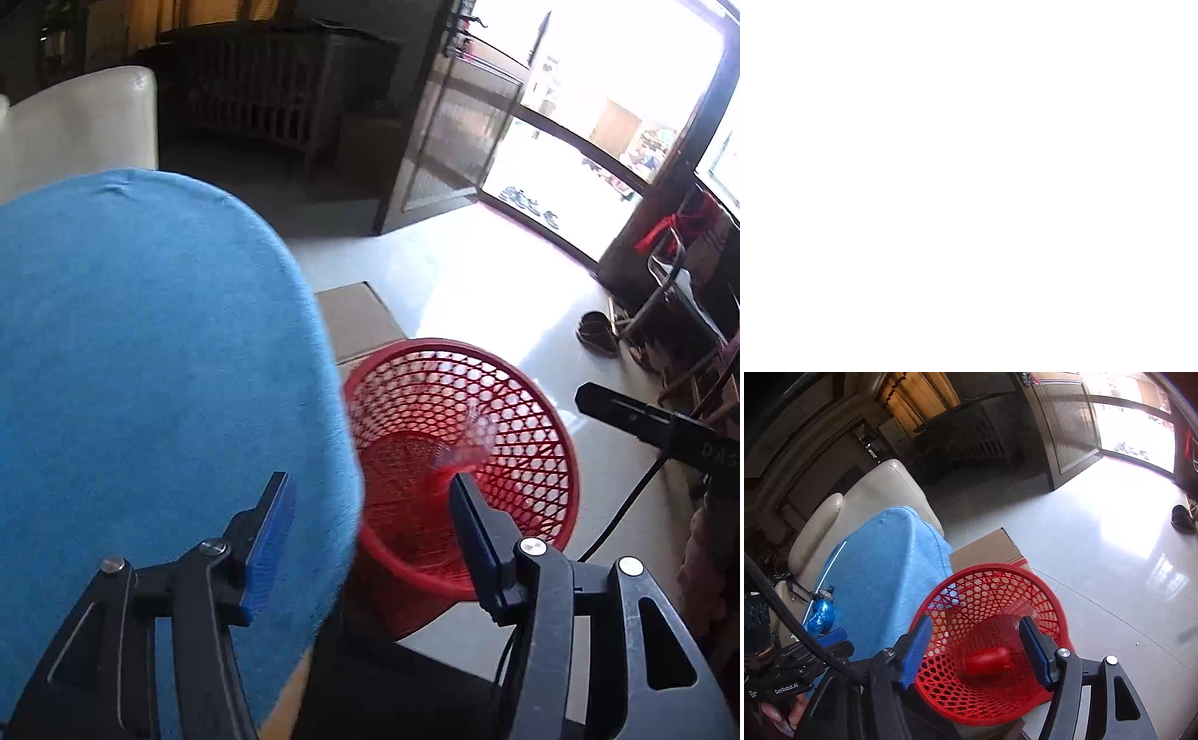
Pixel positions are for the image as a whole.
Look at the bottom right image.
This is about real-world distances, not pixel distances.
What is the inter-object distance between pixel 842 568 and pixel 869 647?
0.44 meters

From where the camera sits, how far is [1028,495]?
1234 millimetres

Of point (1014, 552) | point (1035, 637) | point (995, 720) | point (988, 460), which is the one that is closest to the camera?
point (1035, 637)

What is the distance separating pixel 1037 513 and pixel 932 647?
1.09 meters

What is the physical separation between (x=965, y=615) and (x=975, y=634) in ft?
0.14

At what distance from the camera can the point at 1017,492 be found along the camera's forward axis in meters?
1.32

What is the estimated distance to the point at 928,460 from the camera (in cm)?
213.5

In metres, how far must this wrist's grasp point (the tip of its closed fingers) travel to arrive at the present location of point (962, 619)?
0.21

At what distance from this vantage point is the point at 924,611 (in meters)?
0.28

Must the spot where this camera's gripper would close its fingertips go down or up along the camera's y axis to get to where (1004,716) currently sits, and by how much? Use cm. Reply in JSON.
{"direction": "down", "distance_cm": 12.4}

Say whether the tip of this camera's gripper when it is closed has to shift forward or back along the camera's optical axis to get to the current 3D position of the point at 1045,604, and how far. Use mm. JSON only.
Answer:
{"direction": "forward", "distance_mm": 93}

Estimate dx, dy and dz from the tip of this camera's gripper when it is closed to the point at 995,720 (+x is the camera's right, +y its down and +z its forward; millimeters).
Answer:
(23, 130, 12)

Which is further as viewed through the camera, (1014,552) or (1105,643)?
(1105,643)

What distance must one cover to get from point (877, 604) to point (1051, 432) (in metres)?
1.35

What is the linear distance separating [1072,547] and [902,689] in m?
0.97

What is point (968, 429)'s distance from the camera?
55.21 inches

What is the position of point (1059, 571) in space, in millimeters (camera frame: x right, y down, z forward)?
(422, 1, 796)

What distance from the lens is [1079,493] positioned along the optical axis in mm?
1013

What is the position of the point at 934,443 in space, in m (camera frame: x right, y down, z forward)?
(-0.586, -1.893, 2.017)

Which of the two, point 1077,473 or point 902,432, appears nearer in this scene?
point 1077,473

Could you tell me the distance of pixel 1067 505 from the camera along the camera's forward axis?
39.82 inches

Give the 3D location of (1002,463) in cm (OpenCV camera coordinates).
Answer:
(32.9, -126.8, 173.4)

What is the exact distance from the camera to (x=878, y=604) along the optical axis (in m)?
0.27

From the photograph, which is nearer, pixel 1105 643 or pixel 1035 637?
pixel 1035 637

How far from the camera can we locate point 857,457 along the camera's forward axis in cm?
294.9

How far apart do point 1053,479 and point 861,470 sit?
14.738 feet

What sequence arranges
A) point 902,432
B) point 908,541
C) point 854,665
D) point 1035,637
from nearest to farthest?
point 854,665, point 1035,637, point 908,541, point 902,432
